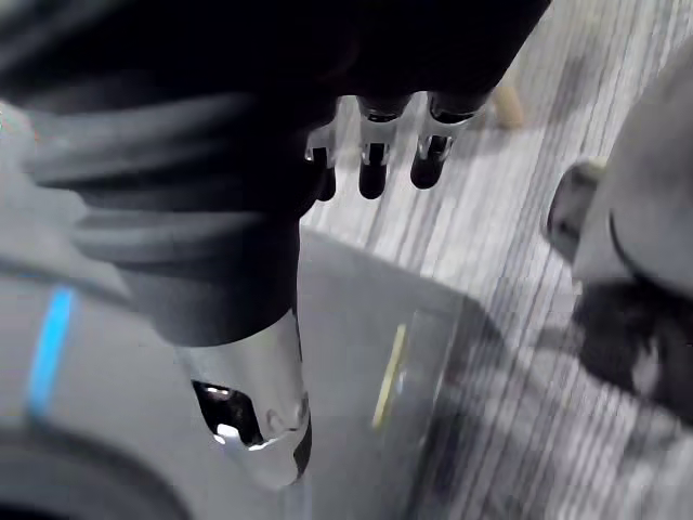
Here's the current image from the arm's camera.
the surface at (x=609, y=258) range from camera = 11 cm
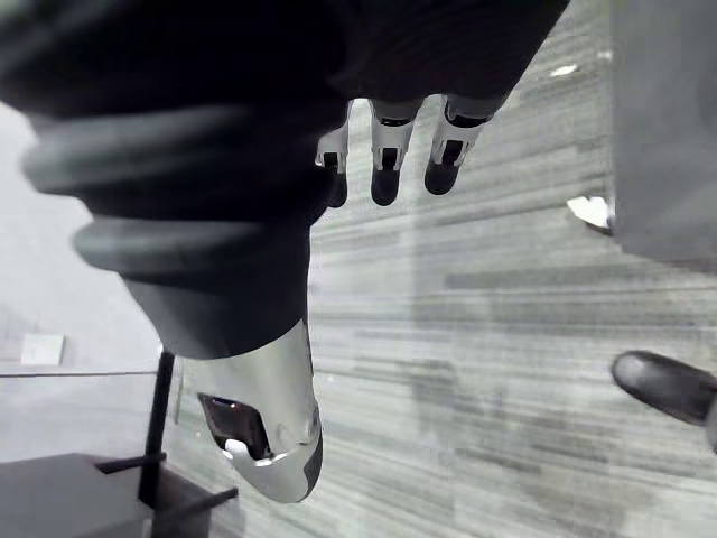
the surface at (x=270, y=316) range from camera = 10 cm
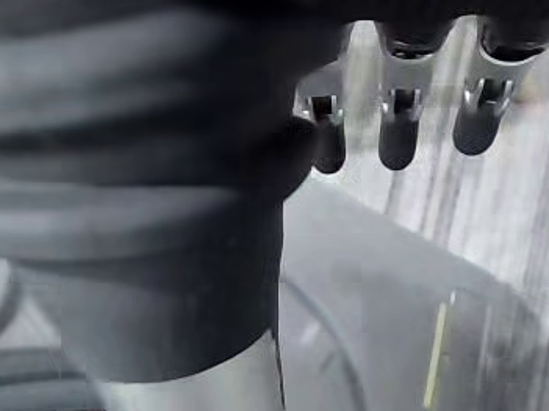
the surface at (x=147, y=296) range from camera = 7 cm
